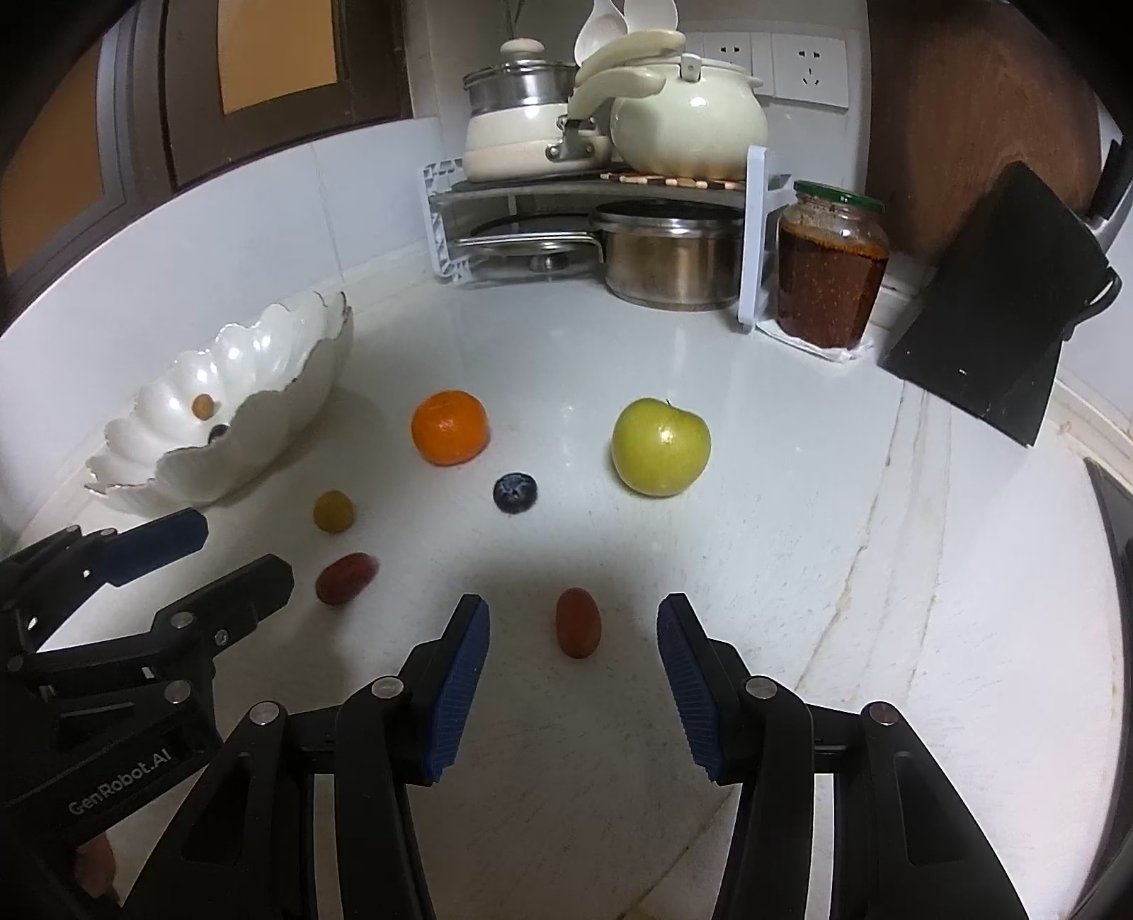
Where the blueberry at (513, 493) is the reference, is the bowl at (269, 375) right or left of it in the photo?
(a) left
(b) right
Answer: a
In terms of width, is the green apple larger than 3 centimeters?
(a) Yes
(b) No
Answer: a
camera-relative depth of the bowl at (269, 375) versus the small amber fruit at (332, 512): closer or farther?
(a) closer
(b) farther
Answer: b
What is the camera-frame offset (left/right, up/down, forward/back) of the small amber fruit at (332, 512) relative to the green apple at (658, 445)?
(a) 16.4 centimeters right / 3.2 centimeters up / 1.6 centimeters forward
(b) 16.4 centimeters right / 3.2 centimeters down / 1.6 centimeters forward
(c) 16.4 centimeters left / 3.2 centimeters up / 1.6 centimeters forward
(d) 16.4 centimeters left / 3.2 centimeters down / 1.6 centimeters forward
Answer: d
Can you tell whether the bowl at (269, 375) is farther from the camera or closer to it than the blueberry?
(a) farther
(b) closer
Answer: a
